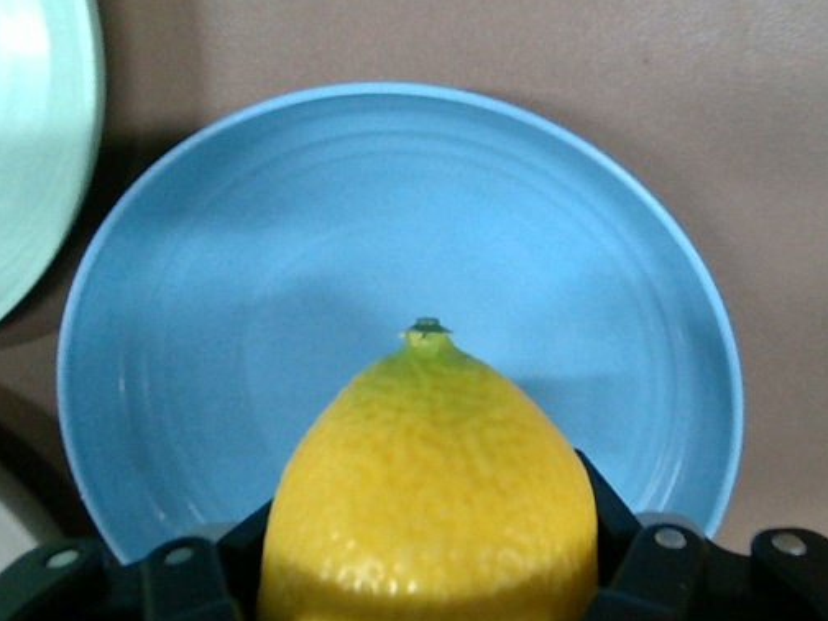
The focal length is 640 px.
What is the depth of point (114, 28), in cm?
18.4
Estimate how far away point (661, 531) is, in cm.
11.1
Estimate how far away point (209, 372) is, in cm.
19.7
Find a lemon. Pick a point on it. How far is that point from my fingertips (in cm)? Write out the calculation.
Where the fingertips would meet: pixel (454, 467), depth: about 16.4 cm
Lemon: pixel (427, 496), depth: about 9.3 cm
Forward = object depth - fingertip depth = 9.3 - 16.4 = -7.1 cm
Right of the fingertips: about 0.1 cm
Down from the fingertips: about -2.1 cm
Distance = sqrt(forward^2 + right^2 + down^2) = sqrt((-7.1)^2 + 0.1^2 + (-2.1)^2) = 7.4 cm
